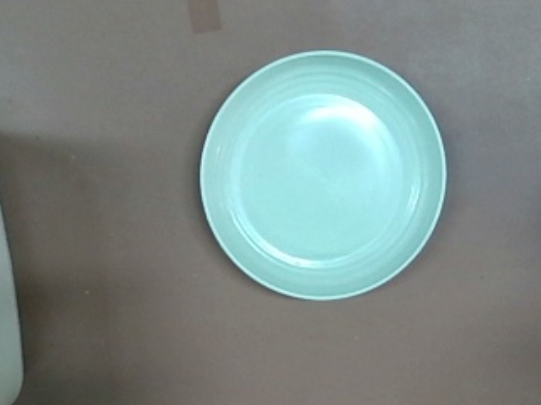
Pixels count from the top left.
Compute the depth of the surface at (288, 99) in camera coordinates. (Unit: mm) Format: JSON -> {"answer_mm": 538}
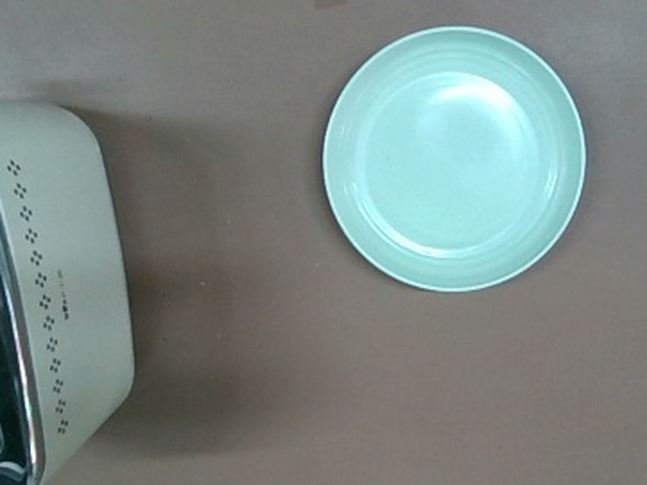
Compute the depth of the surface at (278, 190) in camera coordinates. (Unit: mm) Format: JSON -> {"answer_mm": 559}
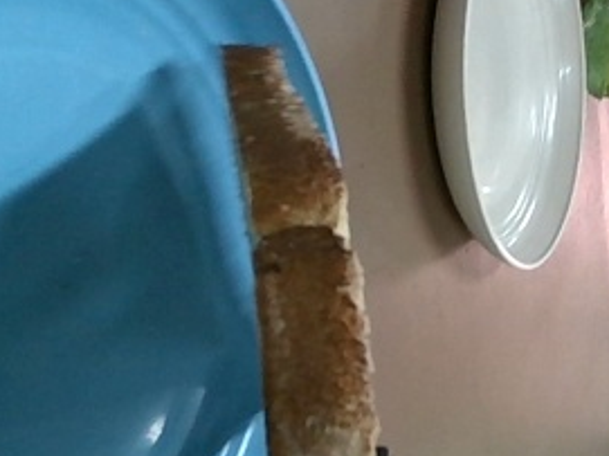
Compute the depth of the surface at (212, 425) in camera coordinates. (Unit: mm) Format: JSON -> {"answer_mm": 261}
